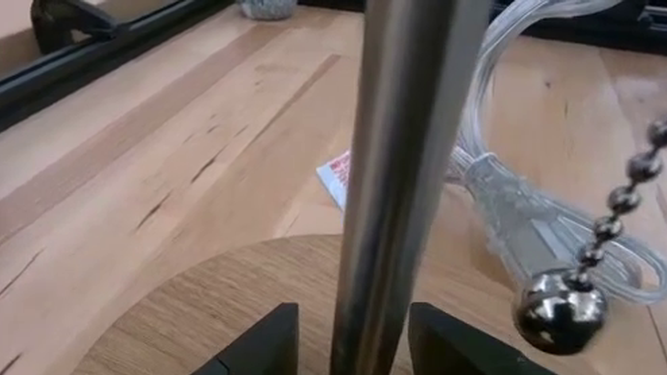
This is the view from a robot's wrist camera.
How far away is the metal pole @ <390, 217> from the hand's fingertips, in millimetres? About 57 millimetres.
